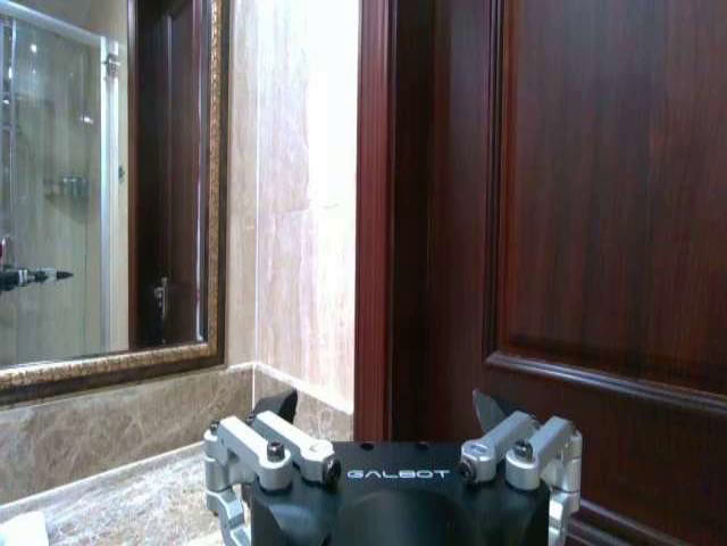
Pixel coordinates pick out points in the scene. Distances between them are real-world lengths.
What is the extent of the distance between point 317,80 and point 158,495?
2.169ft

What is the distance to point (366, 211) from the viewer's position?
0.630 meters

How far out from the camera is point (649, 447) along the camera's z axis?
451mm

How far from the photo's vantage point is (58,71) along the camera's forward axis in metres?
1.841

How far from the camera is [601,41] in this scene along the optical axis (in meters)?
0.489

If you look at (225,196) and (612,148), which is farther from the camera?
(225,196)

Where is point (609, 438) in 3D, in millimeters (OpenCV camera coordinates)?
(320, 158, 480)

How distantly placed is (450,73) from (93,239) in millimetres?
1862

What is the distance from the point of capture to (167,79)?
5.078 feet

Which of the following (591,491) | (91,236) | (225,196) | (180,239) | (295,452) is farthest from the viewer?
(91,236)

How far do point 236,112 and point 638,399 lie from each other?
2.860 feet

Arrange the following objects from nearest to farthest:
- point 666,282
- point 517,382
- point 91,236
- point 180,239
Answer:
point 666,282, point 517,382, point 180,239, point 91,236

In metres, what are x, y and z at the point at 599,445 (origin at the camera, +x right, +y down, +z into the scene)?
(0.312, 0.167, 0.488)

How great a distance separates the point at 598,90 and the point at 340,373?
52.8cm

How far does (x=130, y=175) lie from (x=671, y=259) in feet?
5.890

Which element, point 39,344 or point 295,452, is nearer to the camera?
point 295,452

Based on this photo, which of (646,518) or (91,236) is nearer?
(646,518)

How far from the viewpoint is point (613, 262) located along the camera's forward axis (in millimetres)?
479

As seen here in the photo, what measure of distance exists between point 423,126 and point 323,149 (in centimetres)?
20.9

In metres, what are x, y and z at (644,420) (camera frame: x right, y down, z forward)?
(0.348, 0.133, 0.455)

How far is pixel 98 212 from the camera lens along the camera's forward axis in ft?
6.058

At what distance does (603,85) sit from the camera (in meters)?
0.487

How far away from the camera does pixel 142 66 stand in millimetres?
1541
